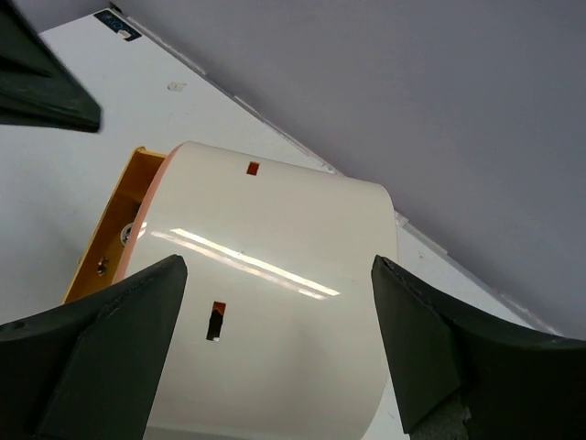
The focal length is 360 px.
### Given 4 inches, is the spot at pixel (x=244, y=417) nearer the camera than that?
No.

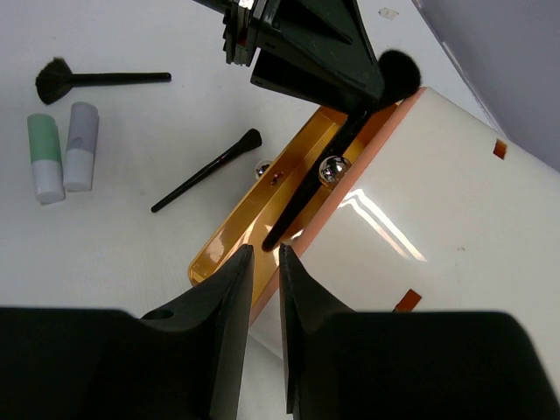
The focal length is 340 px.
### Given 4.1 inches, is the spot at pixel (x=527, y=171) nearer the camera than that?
No.

